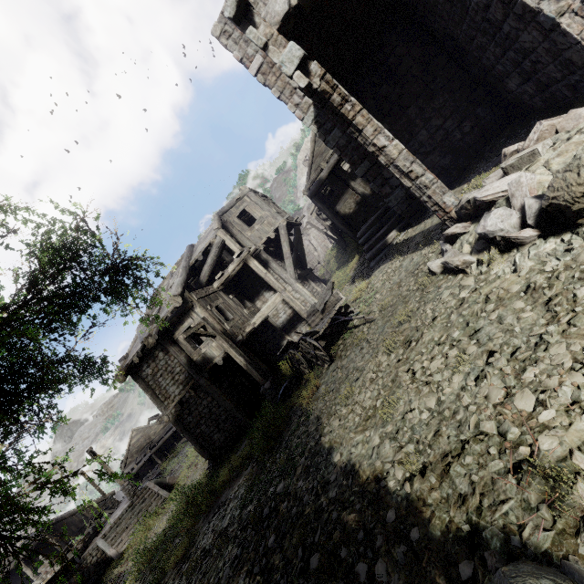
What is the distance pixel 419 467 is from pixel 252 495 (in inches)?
205

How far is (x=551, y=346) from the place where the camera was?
298 cm

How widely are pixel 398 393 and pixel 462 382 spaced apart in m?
1.01

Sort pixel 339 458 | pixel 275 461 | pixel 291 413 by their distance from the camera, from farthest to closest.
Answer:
pixel 291 413
pixel 275 461
pixel 339 458

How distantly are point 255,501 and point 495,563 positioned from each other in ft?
18.5

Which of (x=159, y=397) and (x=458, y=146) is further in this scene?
(x=159, y=397)

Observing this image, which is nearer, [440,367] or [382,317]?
[440,367]

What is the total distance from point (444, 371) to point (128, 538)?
76.5 feet

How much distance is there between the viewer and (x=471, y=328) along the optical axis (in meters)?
4.21

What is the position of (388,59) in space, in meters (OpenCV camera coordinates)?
(3.26, -7.87, 9.90)

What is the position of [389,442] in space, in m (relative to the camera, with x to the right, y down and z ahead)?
(1.35, 2.08, 4.05)

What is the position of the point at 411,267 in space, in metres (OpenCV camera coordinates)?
(3.36, -0.68, 8.18)

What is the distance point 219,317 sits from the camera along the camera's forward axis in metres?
13.4

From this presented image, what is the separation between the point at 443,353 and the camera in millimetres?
4383

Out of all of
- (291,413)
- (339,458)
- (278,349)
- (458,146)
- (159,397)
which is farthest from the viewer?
(278,349)

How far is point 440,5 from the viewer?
7219mm

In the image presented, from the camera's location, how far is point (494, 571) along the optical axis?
6.95 ft

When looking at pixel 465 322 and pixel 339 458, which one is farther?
pixel 339 458

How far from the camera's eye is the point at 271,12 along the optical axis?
5.74 meters

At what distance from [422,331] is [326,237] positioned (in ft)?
138

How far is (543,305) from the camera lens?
3420 millimetres

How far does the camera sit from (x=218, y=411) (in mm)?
13180

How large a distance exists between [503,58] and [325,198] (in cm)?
1634
